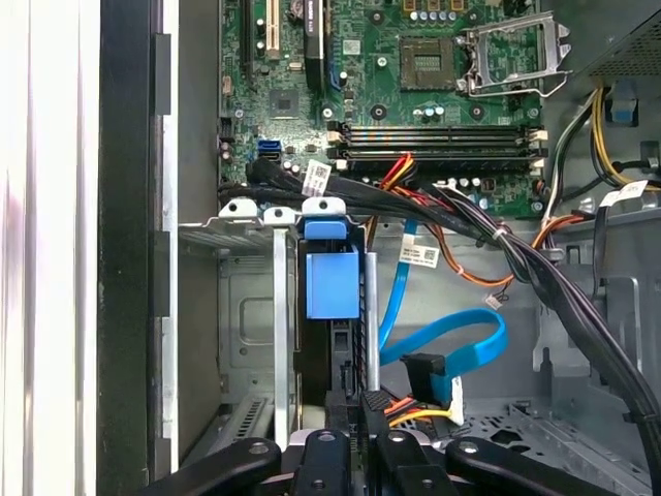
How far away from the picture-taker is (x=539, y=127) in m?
0.30

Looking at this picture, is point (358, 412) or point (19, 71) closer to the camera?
point (358, 412)

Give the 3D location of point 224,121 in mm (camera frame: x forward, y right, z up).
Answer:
(301, -76, 96)

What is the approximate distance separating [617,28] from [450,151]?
117 millimetres

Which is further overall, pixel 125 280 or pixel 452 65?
pixel 452 65

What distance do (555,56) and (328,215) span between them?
238 mm

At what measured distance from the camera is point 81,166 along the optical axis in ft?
1.06

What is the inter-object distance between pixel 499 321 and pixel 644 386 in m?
0.08

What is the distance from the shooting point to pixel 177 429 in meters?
0.15

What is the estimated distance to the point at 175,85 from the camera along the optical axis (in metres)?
0.16

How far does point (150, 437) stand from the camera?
14.5cm

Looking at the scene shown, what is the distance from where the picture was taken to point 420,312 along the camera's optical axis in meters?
0.32

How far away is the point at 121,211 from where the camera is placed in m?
0.15

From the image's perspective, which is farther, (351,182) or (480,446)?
(351,182)

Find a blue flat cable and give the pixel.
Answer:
[477,357]

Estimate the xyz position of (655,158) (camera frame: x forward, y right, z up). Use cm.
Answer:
(31.6, 25.5, 7.3)

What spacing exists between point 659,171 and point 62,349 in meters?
0.49

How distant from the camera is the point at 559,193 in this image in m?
0.30

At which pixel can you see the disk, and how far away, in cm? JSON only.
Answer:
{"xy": [331, 284], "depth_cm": 16.4}
